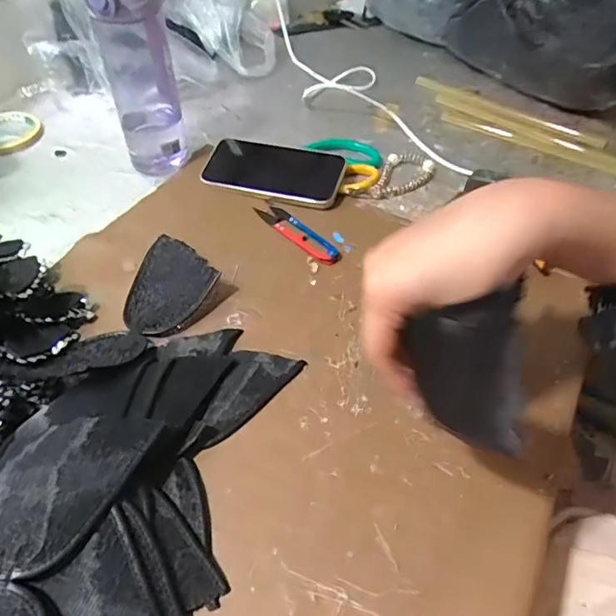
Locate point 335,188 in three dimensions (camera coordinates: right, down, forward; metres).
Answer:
(0.030, -0.132, 0.571)

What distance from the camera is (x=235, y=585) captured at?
317 millimetres

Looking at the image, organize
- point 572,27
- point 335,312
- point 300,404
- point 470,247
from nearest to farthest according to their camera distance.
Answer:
point 470,247, point 300,404, point 335,312, point 572,27

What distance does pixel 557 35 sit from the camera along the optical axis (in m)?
0.640

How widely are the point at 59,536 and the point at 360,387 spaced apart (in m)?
0.227

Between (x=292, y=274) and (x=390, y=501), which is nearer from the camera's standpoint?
(x=390, y=501)

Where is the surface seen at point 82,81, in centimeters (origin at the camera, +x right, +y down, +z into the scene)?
(-31.6, -31.8, 72.4)

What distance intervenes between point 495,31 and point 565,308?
17.83 inches

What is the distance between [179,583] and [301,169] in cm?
41.5

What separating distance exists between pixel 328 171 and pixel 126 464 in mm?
377

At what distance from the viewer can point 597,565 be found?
42.6 centimetres

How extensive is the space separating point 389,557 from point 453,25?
0.770 meters

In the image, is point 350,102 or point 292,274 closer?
point 292,274

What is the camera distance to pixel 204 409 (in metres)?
0.385

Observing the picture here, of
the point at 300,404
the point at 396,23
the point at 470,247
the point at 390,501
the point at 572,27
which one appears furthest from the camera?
the point at 396,23

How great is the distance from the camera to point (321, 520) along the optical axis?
343mm

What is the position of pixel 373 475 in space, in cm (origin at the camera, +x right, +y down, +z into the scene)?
(4.6, 11.8, 36.4)

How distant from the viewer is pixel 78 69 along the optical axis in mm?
712

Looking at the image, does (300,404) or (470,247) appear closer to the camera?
(470,247)

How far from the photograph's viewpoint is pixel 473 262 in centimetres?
26.6

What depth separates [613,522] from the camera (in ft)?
1.521

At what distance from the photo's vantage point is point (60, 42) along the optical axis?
2.351ft

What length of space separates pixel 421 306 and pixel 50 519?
243mm
